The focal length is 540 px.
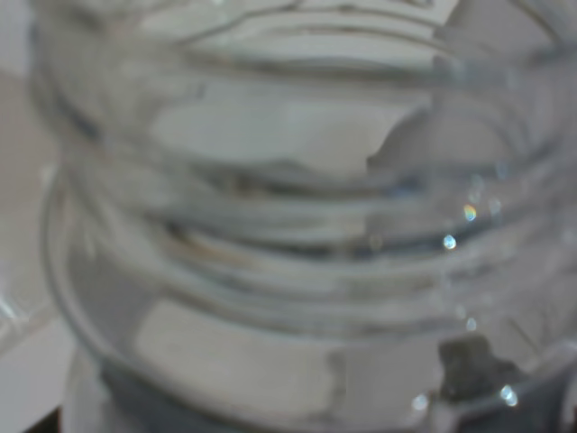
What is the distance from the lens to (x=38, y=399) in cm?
22.5

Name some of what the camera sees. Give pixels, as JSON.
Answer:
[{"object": "small clear bottle", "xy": [297, 226]}]
